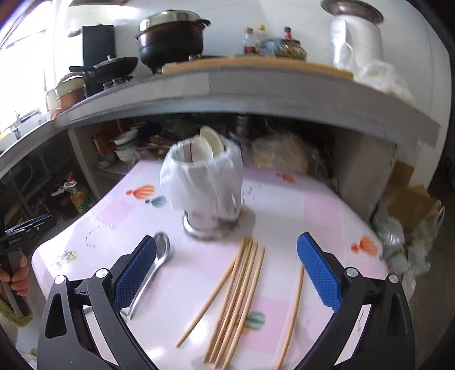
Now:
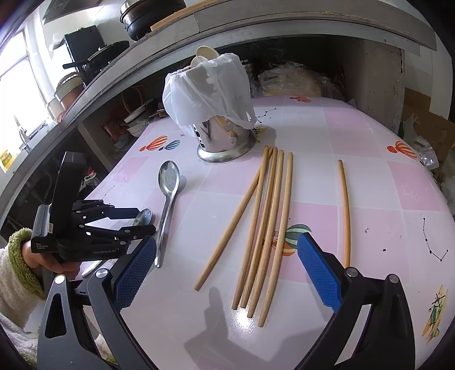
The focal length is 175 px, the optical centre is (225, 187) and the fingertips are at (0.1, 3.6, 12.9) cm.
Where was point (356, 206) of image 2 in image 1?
[304, 304]
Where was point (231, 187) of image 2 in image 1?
[208, 271]
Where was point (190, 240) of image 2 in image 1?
[168, 313]
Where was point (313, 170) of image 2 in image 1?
[279, 266]
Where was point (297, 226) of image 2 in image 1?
[255, 313]
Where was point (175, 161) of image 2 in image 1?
[167, 233]
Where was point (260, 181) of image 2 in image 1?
[233, 270]
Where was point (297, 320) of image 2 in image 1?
out of view
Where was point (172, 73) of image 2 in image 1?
[174, 158]
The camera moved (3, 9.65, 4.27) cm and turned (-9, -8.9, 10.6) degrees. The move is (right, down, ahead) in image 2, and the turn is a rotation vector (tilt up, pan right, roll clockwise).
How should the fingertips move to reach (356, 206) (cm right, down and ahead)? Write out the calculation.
Same point in image 1: (304, 304)
Lens distortion: too large to triangulate
Depth by eye ~ 16.6 cm
Right of the camera ~ 15.7 cm
Down from the camera ~ 2.3 cm
From the fingertips = (right, down, depth) - fingertips = (15.7, 2.3, 16.6) - (0.1, 3.6, 12.9) = (15.6, -1.3, 3.7) cm
Is that point where the fingertips would close? no
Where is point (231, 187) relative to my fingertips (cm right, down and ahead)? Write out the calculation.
Same point in image 1: (208, 271)
Lens distortion: too large to triangulate
Depth by eye ~ 24.9 cm
Right of the camera = (x - centre x) * depth / focal length = (231 - 225) * 24.9 / 175 = 0.9 cm
Down from the camera = (y - centre y) * depth / focal length = (187 - 187) * 24.9 / 175 = 0.0 cm
From the fingertips = (right, down, depth) - fingertips = (0.9, 0.0, 24.9) - (0.1, 3.6, 12.9) = (0.8, -3.6, 12.0) cm
Is that point where the fingertips would close? no
